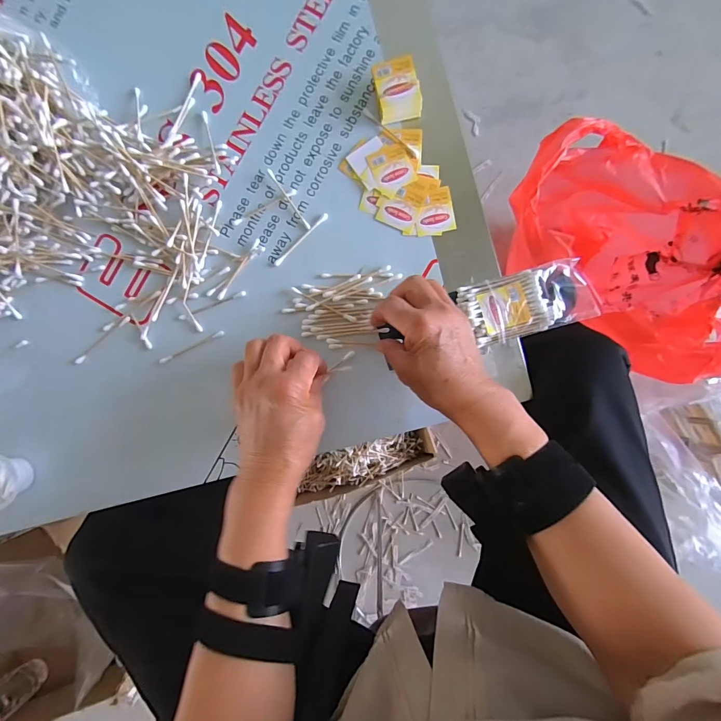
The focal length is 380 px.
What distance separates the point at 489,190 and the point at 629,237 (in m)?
0.302

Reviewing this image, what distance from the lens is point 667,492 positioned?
0.595 m

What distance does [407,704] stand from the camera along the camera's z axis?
25.8 centimetres

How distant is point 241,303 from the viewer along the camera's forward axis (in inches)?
15.46

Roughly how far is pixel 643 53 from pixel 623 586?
1112mm

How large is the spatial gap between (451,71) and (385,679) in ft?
3.493

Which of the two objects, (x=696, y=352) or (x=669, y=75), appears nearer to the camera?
(x=696, y=352)

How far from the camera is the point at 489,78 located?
83.8 cm

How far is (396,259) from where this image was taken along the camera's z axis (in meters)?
0.385

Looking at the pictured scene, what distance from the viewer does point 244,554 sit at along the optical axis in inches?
11.05

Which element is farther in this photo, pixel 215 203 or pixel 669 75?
pixel 669 75

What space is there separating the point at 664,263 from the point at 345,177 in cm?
58.8

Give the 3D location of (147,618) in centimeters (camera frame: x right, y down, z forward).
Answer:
(-20.3, 24.6, 36.0)

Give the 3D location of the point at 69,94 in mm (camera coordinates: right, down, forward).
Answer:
(-271, -248, 352)

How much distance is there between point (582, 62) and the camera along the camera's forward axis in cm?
83.4

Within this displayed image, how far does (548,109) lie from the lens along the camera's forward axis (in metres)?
0.817

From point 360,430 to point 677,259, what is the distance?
0.620 metres

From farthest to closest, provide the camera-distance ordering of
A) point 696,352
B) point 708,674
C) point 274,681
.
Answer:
point 696,352
point 274,681
point 708,674

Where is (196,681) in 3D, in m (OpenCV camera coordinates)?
(-0.111, 0.217, 0.255)

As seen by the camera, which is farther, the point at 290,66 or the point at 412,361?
the point at 290,66

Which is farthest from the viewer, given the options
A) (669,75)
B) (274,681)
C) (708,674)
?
(669,75)

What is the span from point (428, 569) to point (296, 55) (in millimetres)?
888

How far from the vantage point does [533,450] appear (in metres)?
0.276
